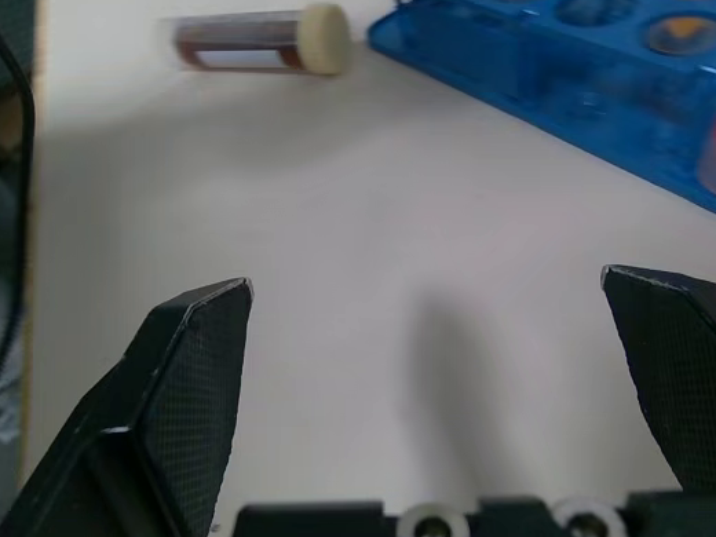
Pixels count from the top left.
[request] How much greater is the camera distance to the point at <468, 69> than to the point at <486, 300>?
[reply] 0.067 metres
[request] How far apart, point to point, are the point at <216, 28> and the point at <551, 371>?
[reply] 0.245 metres
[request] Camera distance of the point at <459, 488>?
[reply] 0.137 metres
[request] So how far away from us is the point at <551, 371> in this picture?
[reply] 0.151 metres
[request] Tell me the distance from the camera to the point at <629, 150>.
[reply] 0.193 metres
